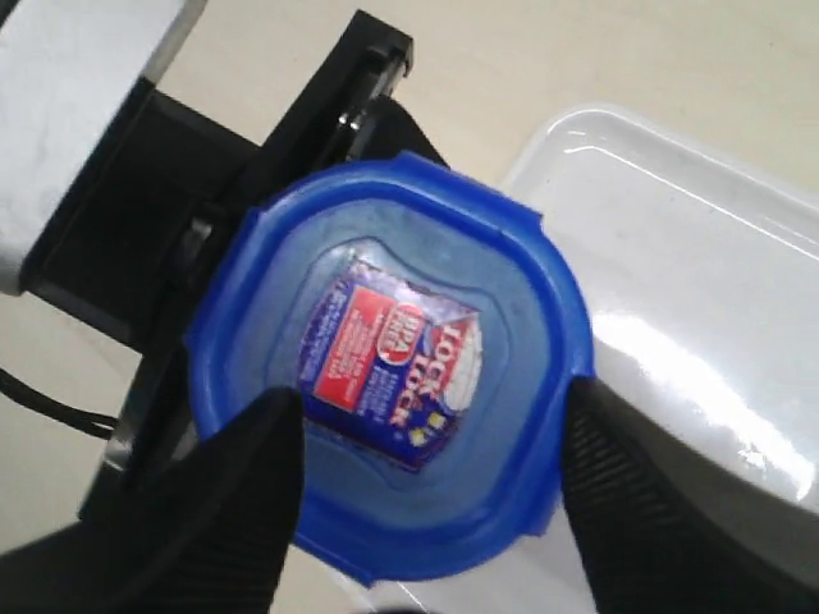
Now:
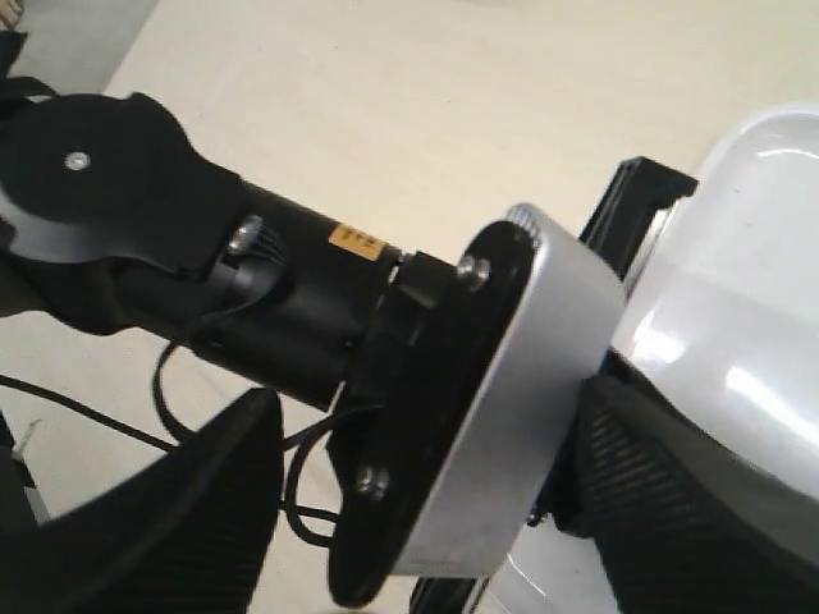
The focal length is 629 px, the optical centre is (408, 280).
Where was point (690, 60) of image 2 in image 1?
[517, 50]
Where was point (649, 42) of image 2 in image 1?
[483, 27]
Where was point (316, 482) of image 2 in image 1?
hidden
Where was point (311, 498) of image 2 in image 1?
hidden
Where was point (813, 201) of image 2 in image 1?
[605, 196]
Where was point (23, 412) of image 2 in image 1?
out of view
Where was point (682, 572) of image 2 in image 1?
on the gripper
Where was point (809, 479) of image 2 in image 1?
hidden
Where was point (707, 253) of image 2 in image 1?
hidden
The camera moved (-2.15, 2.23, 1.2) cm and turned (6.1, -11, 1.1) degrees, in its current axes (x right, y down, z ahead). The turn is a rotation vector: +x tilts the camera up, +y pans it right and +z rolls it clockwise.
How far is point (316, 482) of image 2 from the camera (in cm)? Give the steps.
Match in image 1: hidden, so can't triangulate
Estimated depth: about 36.9 cm
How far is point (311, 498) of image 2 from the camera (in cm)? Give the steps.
Match in image 1: hidden, so can't triangulate
Estimated depth: about 36.8 cm
